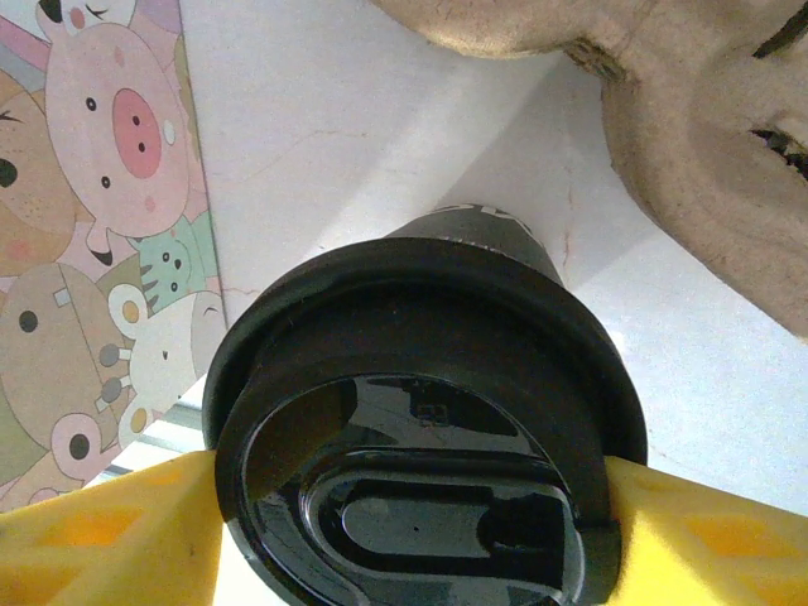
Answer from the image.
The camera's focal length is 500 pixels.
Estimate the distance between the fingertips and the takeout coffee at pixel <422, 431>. 20 millimeters
